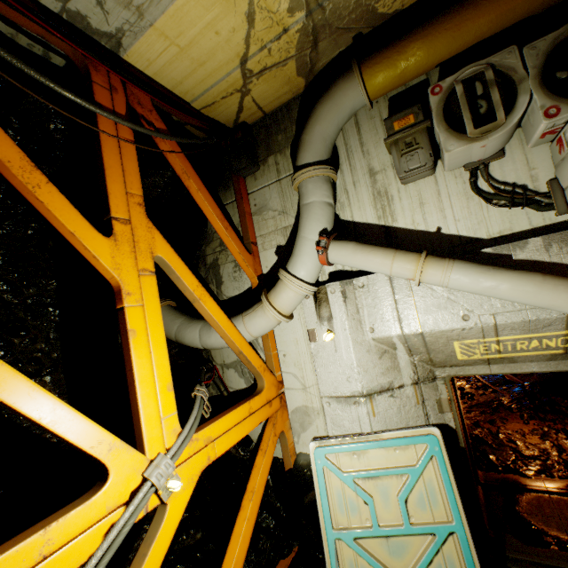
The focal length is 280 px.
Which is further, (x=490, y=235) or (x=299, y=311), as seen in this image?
(x=299, y=311)

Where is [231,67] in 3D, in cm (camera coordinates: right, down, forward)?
(-72, -294, 386)

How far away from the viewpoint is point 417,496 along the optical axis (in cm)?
327

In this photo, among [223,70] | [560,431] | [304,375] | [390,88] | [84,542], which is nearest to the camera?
[84,542]

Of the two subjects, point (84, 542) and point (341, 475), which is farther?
point (341, 475)

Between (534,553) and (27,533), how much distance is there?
18.2ft

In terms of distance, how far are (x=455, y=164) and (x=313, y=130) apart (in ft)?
5.99

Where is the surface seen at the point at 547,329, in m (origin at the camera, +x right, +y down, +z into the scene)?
(2.84, 0.49, 3.06)

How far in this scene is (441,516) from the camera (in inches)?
125

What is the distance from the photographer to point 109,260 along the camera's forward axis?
279cm

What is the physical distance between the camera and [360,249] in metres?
3.61

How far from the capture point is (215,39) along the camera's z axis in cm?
343

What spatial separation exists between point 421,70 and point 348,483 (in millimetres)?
4978

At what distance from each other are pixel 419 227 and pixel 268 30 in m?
3.09

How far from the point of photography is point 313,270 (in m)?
3.94

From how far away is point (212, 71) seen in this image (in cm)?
386

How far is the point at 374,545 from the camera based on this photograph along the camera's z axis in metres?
3.25

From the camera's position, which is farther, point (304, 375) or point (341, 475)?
point (304, 375)

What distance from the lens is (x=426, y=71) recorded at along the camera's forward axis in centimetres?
339

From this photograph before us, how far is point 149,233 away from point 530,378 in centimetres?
1154

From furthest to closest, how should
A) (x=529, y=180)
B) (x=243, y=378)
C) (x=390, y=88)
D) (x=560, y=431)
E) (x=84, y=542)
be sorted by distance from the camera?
(x=560, y=431)
(x=243, y=378)
(x=390, y=88)
(x=529, y=180)
(x=84, y=542)

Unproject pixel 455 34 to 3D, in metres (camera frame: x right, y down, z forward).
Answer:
(1.84, -2.67, 3.04)

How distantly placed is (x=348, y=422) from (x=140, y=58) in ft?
17.7
